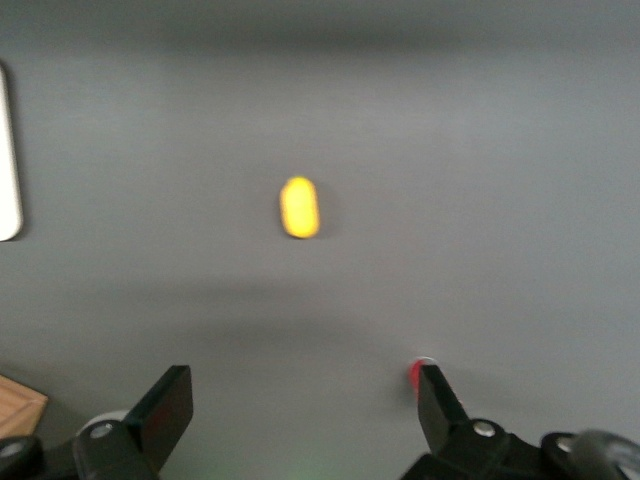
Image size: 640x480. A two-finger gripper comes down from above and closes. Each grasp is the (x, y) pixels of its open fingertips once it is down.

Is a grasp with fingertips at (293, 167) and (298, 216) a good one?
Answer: No

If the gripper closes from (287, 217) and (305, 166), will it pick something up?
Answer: No

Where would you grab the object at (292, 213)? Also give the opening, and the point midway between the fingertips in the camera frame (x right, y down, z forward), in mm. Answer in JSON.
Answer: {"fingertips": [[278, 209], [322, 204]], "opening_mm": 64, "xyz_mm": [-35, -49, 562]}

